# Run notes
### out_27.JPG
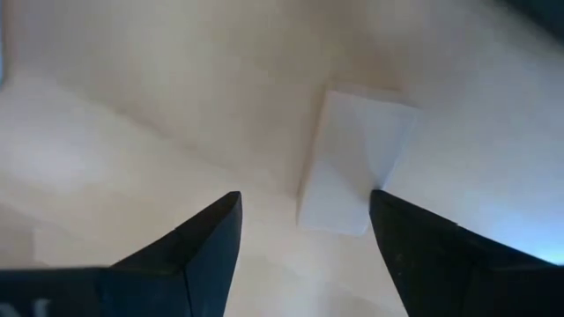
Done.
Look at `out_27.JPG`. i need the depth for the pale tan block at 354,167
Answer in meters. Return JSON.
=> {"result_m": 0.121}
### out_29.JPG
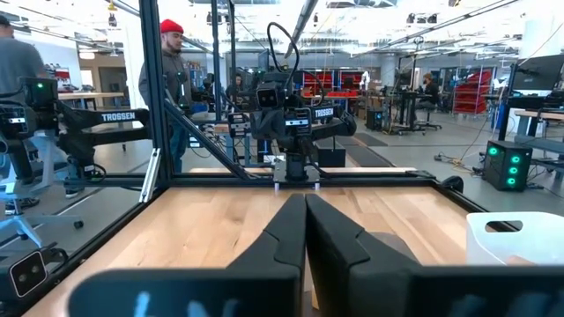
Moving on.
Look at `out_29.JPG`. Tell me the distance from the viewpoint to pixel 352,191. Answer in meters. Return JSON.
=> {"result_m": 0.742}
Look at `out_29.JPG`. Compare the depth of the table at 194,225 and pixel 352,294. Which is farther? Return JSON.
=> {"result": "table at 194,225"}
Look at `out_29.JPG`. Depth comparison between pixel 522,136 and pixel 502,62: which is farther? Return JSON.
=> {"result": "pixel 502,62"}
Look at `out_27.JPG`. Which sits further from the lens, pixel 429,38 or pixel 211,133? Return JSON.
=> {"result": "pixel 211,133"}
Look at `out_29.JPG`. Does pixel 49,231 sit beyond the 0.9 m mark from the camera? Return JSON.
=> {"result": true}
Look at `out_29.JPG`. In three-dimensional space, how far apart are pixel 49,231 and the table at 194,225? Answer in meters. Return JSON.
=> {"result_m": 2.280}
